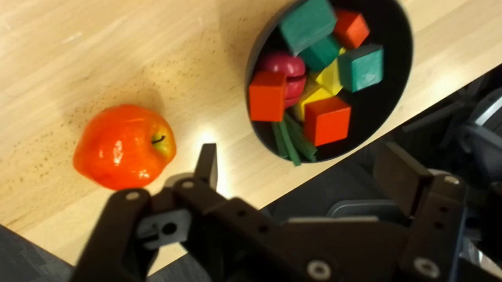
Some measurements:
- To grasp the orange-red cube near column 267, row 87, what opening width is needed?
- 3.0 cm.
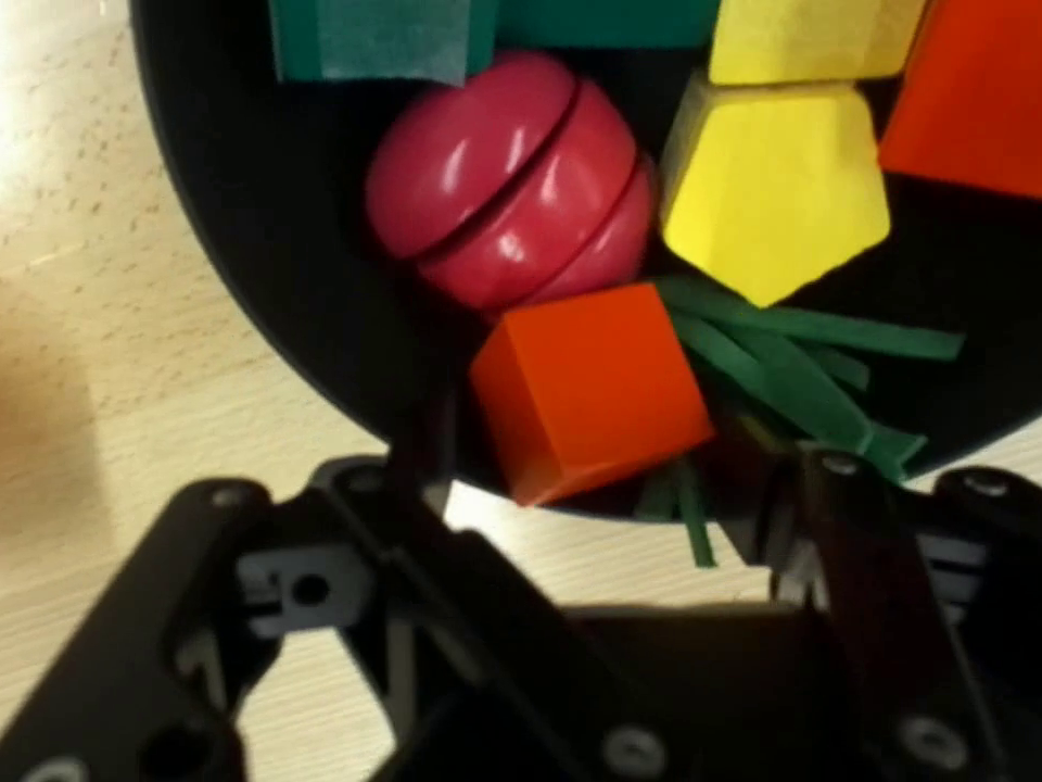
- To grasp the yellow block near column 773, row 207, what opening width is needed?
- 4.2 cm.
